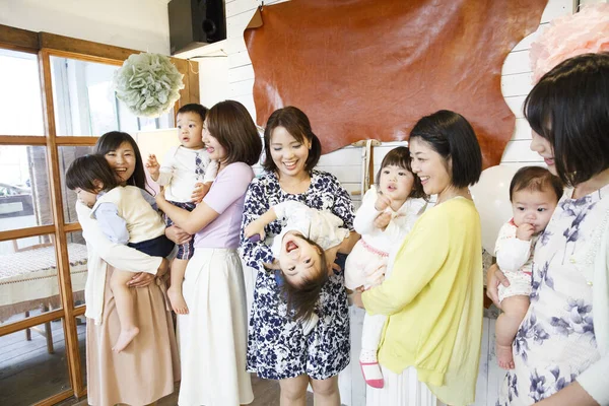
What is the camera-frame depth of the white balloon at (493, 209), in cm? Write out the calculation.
Opposite edges: (501, 164), (489, 254)
Real span across the view ≈ 34.6 cm
Span in the image = √((501 - 489)² + (254 - 164)²) = 91 px
Focal length ≈ 380 px
Distance from the camera = focal length · real span / span in the image = 380 · 34.6 / 91 = 144.5 cm
